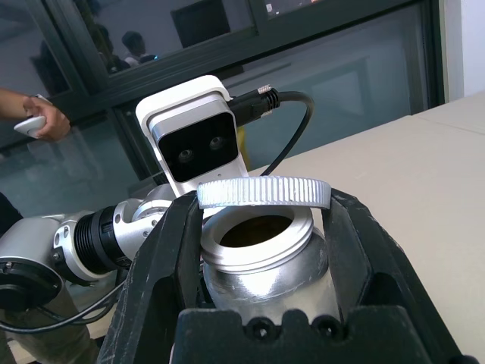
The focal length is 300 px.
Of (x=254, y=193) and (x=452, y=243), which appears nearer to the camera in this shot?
(x=254, y=193)

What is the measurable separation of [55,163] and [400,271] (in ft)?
3.956

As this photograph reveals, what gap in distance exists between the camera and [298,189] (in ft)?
0.383

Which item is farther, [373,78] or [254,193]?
[373,78]

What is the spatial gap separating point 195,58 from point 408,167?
736mm

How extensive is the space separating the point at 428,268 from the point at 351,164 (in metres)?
0.301

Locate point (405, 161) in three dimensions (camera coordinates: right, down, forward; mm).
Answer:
(282, -36, 494)

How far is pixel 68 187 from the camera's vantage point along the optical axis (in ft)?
3.608

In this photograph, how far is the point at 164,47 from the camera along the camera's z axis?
3.120ft

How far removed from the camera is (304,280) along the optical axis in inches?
4.57

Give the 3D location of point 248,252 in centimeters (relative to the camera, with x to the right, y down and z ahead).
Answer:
(0.5, 2.7, 11.7)

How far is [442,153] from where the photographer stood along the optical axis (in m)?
0.478

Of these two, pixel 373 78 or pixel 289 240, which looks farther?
pixel 373 78

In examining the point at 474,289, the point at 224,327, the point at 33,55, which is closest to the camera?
the point at 224,327

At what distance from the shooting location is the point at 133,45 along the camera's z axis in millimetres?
940

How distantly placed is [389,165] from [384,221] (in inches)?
6.91

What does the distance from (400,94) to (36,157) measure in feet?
4.532

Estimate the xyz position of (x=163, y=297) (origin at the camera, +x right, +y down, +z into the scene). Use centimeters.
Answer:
(-2.0, 3.1, 8.1)

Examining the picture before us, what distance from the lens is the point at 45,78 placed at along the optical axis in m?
0.945

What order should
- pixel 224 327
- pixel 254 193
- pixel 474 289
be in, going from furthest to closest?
1. pixel 474 289
2. pixel 254 193
3. pixel 224 327

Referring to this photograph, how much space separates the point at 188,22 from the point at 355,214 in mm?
995

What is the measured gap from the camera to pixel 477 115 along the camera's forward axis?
1.878ft

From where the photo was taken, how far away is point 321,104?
1.124 meters
